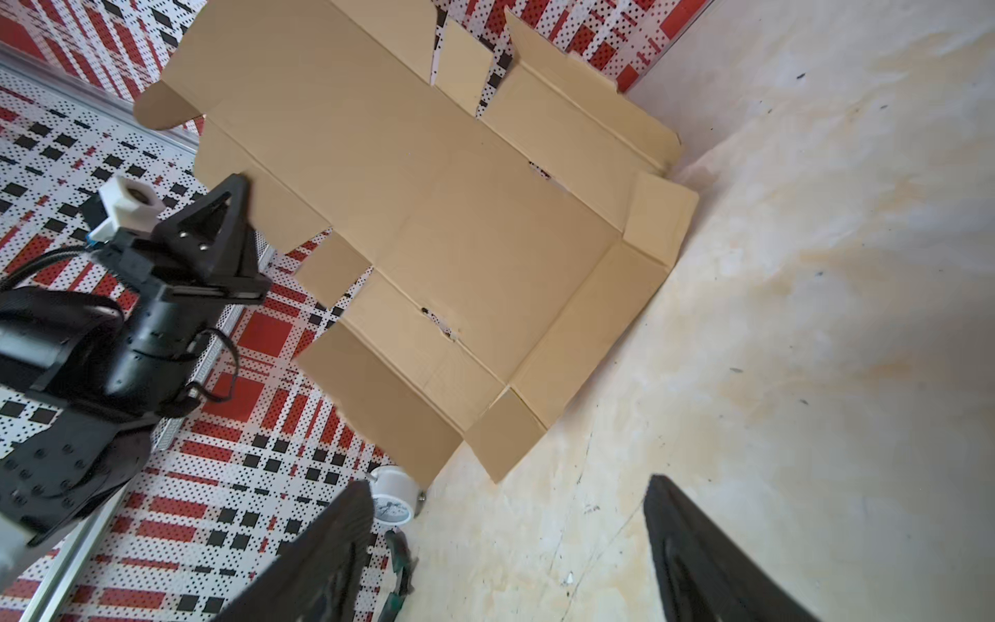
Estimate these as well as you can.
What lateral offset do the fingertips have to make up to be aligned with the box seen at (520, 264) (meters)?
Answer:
0.015m to the right to line up with the box seen at (520, 264).
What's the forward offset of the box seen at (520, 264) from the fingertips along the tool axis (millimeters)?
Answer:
194mm ahead.
